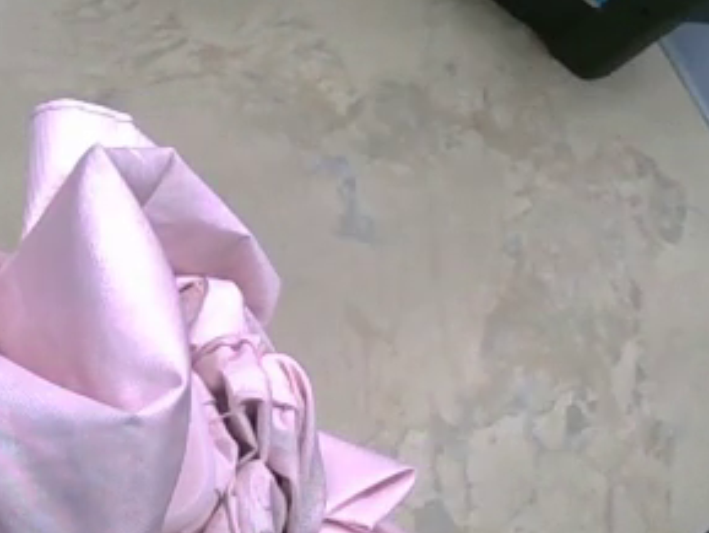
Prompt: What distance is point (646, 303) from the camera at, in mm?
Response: 707 mm

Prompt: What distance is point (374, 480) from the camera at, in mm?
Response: 194 mm

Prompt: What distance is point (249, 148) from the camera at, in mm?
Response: 582 mm

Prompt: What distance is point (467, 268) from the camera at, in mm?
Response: 634 mm

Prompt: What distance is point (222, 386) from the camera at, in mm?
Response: 122 mm

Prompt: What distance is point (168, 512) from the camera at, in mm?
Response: 105 mm

